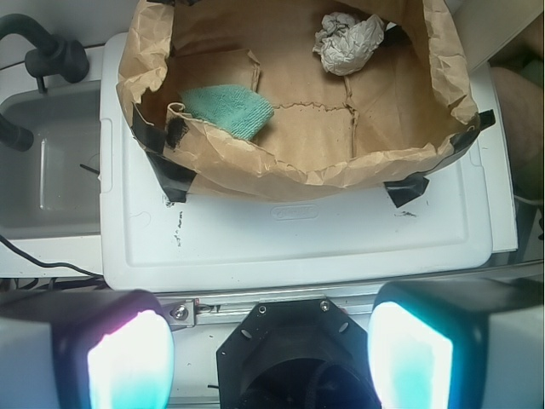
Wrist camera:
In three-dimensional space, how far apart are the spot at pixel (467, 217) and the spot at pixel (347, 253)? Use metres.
0.140 m

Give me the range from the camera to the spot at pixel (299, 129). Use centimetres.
30.3 cm

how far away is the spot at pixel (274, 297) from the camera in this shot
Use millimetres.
288 mm

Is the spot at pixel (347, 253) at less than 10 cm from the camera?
no

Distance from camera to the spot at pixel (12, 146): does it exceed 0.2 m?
yes

